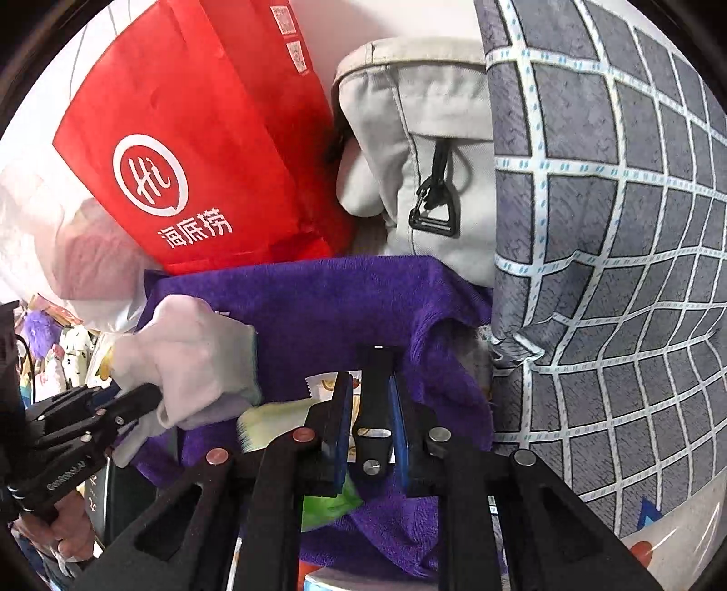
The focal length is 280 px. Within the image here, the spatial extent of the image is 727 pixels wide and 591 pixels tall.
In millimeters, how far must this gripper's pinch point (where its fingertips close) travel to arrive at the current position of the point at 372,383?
52

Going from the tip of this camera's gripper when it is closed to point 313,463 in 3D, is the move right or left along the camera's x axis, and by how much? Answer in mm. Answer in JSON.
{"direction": "left", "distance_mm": 17}

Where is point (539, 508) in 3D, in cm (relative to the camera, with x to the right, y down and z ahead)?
(4.0, 4.6, 4.4)

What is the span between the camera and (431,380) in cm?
14.3

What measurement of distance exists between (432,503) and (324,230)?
197 millimetres

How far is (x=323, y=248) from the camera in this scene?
0.217 m

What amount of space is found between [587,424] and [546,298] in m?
0.092

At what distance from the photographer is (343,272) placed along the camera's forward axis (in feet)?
0.683

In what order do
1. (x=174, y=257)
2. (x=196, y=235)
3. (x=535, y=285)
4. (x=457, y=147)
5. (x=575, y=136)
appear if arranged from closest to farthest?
(x=575, y=136)
(x=535, y=285)
(x=457, y=147)
(x=196, y=235)
(x=174, y=257)

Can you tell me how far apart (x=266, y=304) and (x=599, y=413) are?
27.2 centimetres

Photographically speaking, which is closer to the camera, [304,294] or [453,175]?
[453,175]

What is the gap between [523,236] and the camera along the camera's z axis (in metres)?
0.095

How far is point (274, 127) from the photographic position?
0.137m

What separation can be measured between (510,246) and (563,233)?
2.4 cm

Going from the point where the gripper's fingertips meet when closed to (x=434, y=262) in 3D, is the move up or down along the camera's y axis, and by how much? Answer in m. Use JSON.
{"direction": "up", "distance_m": 0.068}

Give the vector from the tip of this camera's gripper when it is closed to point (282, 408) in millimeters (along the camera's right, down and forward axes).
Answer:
(-46, 14, 4)

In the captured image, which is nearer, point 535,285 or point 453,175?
point 535,285

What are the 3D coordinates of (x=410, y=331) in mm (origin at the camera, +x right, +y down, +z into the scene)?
(27, 14, 184)

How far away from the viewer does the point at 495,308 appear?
13.1 centimetres

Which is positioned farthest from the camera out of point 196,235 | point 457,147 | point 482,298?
point 196,235

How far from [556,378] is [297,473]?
0.159 m

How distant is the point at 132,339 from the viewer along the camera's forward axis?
13.8cm

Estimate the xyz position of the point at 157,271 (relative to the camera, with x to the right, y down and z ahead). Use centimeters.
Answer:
(-26.2, -4.7, 27.2)

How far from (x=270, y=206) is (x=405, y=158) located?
97mm

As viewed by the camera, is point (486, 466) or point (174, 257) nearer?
point (486, 466)

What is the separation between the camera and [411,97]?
117 mm

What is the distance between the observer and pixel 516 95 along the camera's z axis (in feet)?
0.210
